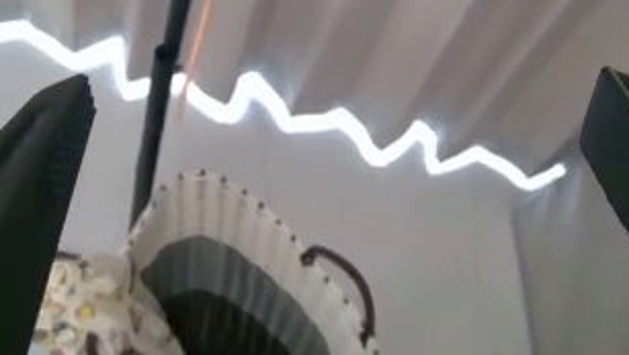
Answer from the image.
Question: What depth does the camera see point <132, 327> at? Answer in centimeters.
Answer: 82 cm

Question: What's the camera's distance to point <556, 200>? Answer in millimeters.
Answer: 1623 mm

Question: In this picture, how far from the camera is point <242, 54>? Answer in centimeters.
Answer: 137 cm

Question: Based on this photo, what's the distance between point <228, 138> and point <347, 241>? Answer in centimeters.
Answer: 36 cm

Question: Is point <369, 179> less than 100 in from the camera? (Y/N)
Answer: Y

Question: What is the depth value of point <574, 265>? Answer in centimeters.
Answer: 152 cm

